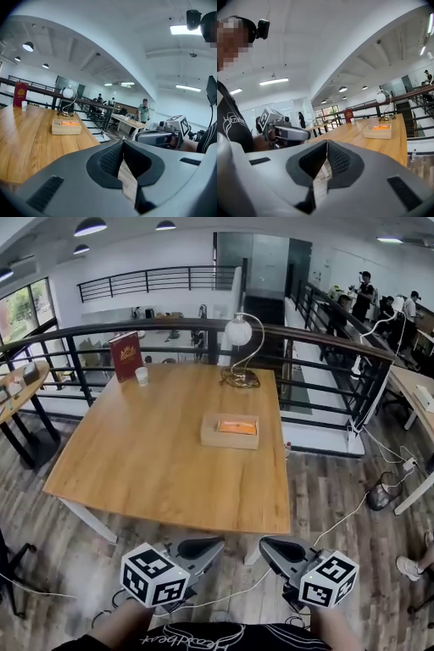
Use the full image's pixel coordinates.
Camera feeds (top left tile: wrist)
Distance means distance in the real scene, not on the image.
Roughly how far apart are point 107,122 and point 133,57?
241.4 centimetres

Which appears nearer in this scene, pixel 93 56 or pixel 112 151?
pixel 112 151

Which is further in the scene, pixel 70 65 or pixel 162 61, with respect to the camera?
pixel 70 65

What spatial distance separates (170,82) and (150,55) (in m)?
2.17

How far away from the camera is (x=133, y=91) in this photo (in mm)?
5312

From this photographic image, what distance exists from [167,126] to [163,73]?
162.22 inches

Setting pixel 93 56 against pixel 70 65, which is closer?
pixel 93 56

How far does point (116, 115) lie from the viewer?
2195 millimetres

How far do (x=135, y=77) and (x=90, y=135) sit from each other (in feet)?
7.37

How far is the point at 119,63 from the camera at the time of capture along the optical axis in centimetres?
152.6

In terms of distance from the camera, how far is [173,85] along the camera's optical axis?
257.7cm

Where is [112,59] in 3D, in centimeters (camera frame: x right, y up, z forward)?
(7.1, 128.8, 147.0)

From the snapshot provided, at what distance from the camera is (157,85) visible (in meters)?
3.45

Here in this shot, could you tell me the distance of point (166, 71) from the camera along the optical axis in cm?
221.7

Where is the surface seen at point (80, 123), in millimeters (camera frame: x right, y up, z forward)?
(-356, -188, 798)

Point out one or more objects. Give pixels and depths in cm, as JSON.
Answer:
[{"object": "holder", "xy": [66, 126], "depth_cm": 48.3}]

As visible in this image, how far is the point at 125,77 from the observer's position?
4631 millimetres

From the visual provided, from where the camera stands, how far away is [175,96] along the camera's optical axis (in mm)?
2806
